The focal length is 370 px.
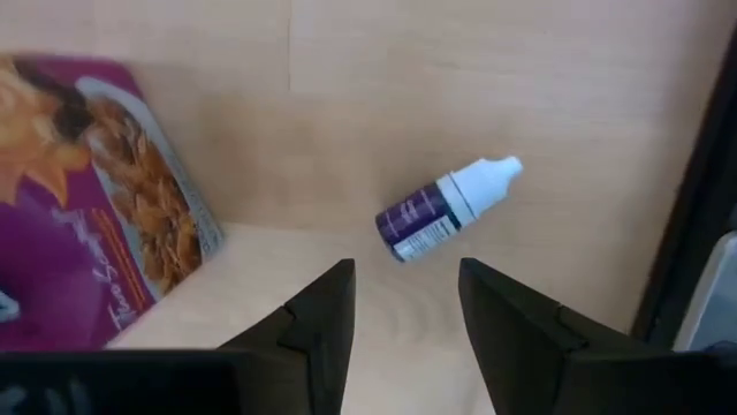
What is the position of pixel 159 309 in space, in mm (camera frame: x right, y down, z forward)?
(-84, 40, 148)

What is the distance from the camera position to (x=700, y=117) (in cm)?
12.1

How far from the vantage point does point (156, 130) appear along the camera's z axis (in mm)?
123

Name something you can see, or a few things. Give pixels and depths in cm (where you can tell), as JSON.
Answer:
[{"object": "purple cereal box", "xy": [93, 208]}, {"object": "white cap", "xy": [484, 185], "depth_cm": 12.4}, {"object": "black frame rail", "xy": [708, 232], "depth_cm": 12.0}]

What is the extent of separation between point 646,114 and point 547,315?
0.304 ft

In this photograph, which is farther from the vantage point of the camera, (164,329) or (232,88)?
(164,329)

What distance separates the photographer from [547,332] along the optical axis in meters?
0.063

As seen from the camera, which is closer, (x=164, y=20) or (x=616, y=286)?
(x=164, y=20)

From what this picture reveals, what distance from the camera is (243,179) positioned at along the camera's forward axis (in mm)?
131

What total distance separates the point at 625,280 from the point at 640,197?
33 mm

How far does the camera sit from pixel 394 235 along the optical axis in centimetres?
12.3

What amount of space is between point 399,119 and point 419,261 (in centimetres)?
5.3

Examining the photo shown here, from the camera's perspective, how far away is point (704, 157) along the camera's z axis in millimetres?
119

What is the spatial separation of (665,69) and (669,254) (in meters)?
0.063

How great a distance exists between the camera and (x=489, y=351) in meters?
0.086

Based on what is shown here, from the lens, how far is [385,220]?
0.409ft

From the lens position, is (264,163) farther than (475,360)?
No

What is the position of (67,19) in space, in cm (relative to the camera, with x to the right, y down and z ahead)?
(-9.4, -5.9, 11.5)
